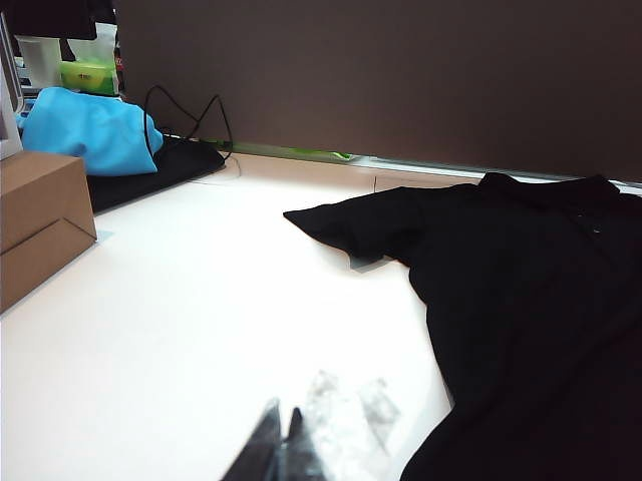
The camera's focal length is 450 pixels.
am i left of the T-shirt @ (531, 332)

Yes

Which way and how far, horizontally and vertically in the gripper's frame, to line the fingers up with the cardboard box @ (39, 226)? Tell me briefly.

Move 0.240 m to the left and 0.098 m down.

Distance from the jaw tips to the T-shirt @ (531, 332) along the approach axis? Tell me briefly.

Something like 0.220 m.

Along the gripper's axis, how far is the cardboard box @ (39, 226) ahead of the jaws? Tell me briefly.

Something like 0.280 m.

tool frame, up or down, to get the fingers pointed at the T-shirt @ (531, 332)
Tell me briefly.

Move down.

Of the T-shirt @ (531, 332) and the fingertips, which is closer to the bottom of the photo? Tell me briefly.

The fingertips are closer to the bottom edge than the T-shirt @ (531, 332).

